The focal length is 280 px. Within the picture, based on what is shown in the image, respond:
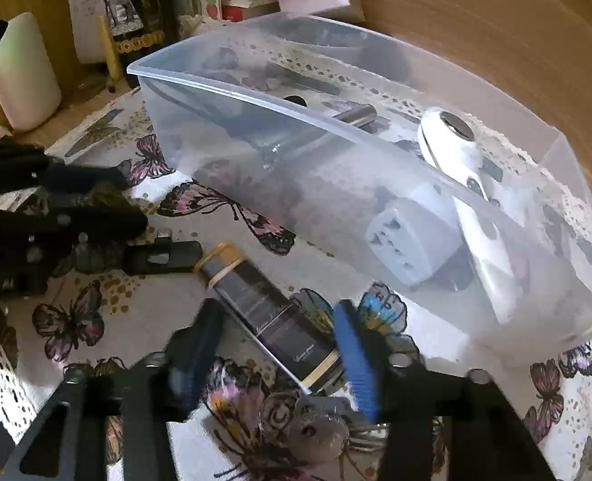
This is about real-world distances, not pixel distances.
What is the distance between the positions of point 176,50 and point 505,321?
219 mm

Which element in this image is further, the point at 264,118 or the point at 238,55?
the point at 238,55

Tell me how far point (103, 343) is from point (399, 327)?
0.471 ft

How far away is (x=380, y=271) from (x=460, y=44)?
0.921 ft

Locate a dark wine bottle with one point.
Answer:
(134, 2)

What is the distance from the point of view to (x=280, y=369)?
0.364 ft

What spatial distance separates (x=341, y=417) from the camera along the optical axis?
10.0 centimetres

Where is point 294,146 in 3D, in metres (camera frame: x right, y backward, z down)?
(0.000, -0.097, -0.034)

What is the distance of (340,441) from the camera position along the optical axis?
95mm

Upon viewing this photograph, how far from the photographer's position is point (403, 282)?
0.12m

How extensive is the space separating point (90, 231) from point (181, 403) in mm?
91

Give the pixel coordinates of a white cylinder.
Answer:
(25, 70)

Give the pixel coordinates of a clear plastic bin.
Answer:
(211, 92)

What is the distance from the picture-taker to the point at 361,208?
104 mm

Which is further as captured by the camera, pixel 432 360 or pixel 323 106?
pixel 323 106

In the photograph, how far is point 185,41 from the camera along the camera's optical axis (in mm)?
124

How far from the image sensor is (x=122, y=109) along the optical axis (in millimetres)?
207

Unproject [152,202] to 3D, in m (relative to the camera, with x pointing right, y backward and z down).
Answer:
(-0.085, -0.149, -0.023)

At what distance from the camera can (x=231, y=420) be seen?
0.10 meters

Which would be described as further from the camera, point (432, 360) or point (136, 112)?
point (136, 112)
